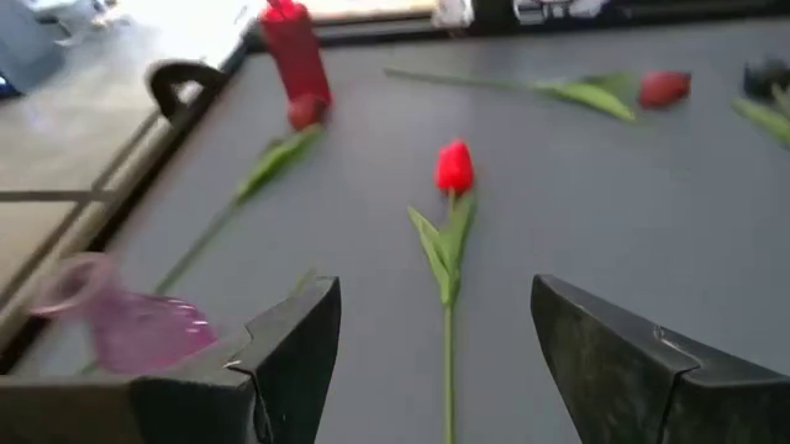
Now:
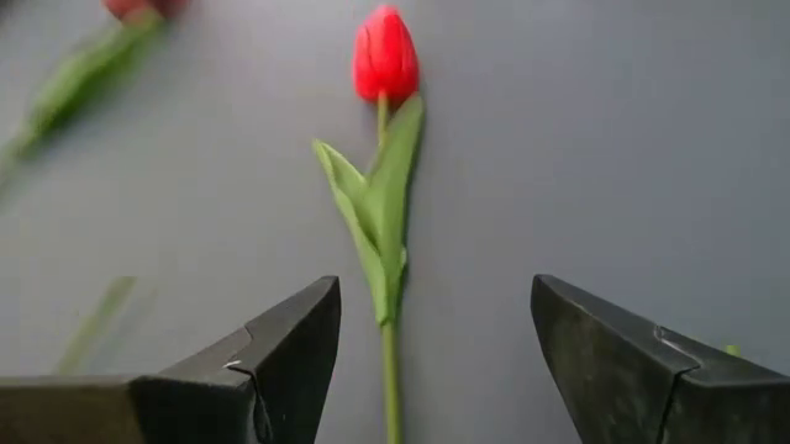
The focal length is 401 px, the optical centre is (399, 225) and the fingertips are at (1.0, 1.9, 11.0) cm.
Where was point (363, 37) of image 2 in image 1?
[442, 157]
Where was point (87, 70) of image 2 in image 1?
[279, 157]
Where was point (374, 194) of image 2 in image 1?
[445, 240]
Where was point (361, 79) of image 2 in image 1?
[440, 179]
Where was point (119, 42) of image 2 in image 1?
[299, 142]
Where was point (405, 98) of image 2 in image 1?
[464, 191]
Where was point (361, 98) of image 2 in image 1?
[438, 189]
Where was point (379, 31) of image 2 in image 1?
[452, 154]
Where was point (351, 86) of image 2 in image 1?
[432, 182]
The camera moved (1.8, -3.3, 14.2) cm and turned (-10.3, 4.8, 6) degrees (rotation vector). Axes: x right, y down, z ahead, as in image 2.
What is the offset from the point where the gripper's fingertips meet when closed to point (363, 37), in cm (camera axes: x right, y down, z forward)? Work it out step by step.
Same point in image 1: (442, 157)
Lens distortion: small
With the camera's turn undone = (442, 157) rotated by (10.3, -4.8, -6) degrees = (398, 78)
Disparity in y = 78 − 37 = 41 px
Pixels from centre = 78 − 225 = -147 px
Depth = (focal length × move down − pixels from centre × move ahead) / disparity = (401 × (-3.3) − (-147) × 14.2) / 41 = (-1323.3 − (-2087.4)) / 41 = 764.1 / 41 = 18.6 cm
Right of the camera = (x − centre x) × depth / focal length = (363 − 399) × 18.6 / 401 = -1.7 cm
Down from the camera = (y − centre y) × depth / focal length = (37 − 225) × 18.6 / 401 = -8.7 cm
From the fingertips = (right, down, depth) − fingertips = (-1.7, -8.7, 18.6) − (1.0, 1.9, 11.0) = (-2.7, -10.6, 7.6) cm
Between the fingers? no
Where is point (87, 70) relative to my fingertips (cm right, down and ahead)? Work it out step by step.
Same point in image 1: (279, 157)
Lens distortion: small
With the camera's turn undone = (279, 157) rotated by (10.3, -4.8, -6) degrees = (224, 92)
Disparity in x = 224 − 87 = 137 px
Pixels from centre = 224 − 399 = -175 px
Depth = (focal length × move right − pixels from centre × move ahead) / disparity = (401 × 1.8 − (-175) × 14.2) / 137 = (721.8 − (-2485)) / 137 = 3206.8 / 137 = 23.4 cm
Right of the camera ≈ -18.5 cm
Down from the camera ≈ -9.2 cm
From the fingertips = (right, down, depth) − fingertips = (-18.5, -9.2, 23.4) − (1.0, 1.9, 11.0) = (-19.5, -11.1, 12.4) cm
Between the fingers? no
